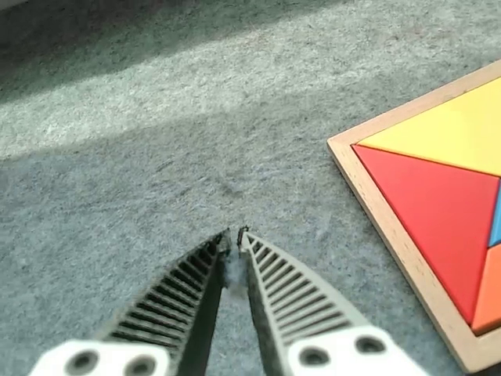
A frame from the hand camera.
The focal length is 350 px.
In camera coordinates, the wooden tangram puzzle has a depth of seven inches.
